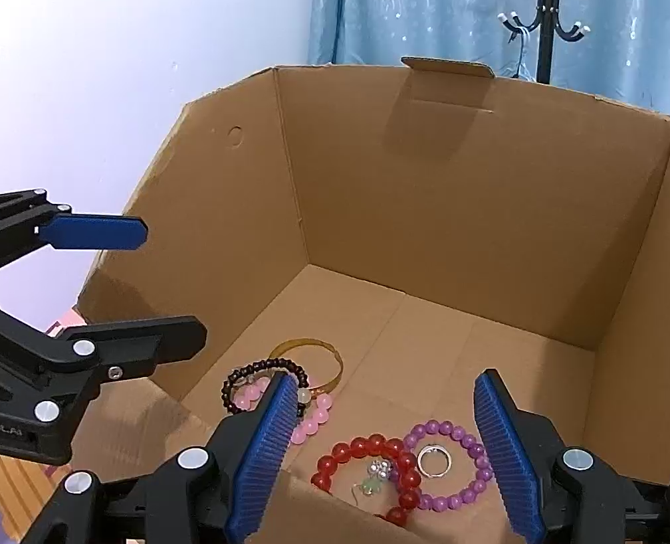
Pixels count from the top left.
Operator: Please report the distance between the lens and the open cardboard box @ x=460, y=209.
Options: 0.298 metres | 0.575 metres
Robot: 0.298 metres
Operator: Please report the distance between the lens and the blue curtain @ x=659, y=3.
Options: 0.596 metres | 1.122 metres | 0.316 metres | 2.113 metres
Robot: 0.596 metres
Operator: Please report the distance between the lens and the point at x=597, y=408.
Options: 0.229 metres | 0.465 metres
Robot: 0.229 metres
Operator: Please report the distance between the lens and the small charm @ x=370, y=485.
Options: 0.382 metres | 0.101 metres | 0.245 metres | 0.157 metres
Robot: 0.245 metres
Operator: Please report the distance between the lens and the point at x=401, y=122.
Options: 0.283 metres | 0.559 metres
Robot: 0.283 metres
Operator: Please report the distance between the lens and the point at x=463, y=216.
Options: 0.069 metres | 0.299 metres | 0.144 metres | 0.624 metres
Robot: 0.299 metres
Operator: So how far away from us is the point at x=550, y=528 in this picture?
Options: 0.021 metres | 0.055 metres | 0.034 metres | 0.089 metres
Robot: 0.055 metres
